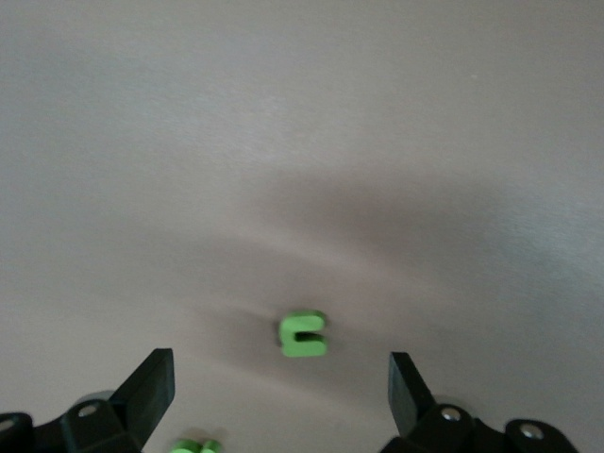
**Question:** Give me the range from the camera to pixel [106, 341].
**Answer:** It's 21.8 cm away.

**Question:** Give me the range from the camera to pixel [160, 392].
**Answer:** It's 13.7 cm away.

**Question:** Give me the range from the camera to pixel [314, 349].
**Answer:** It's 20.0 cm away.

